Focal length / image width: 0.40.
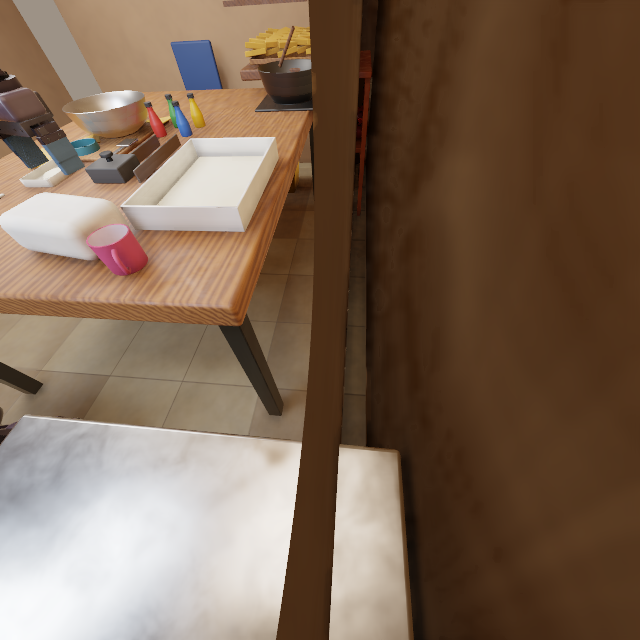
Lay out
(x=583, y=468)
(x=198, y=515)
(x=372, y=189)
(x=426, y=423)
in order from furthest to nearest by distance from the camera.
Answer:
(x=372, y=189), (x=198, y=515), (x=426, y=423), (x=583, y=468)

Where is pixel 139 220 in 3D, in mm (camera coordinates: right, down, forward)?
(-519, -286, 781)

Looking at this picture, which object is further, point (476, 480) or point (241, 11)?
point (241, 11)

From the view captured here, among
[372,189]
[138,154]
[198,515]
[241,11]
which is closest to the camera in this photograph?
[198,515]

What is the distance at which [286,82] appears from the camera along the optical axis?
4.491ft

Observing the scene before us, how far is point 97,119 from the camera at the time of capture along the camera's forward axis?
114.1 centimetres

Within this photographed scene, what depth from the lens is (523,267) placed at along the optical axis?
0.17 m

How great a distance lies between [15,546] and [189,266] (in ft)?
1.84

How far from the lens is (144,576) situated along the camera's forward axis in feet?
1.19

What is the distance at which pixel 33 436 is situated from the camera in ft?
1.59

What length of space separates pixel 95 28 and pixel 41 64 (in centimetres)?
82.4

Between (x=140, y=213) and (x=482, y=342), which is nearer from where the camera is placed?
(x=482, y=342)

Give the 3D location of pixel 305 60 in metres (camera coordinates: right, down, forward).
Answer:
(-0.082, -1.459, 1.526)

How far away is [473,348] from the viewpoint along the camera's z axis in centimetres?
23.0

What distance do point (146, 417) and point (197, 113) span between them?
146.1 centimetres

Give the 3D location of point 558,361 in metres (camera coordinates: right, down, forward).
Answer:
(0.121, 0.021, 0.138)

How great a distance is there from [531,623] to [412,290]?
38.2 centimetres

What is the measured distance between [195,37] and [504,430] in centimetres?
330.7

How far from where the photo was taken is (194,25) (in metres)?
2.15

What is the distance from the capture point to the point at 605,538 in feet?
0.36

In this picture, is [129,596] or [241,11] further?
[241,11]

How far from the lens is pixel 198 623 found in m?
0.33

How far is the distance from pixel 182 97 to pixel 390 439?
2.28 metres
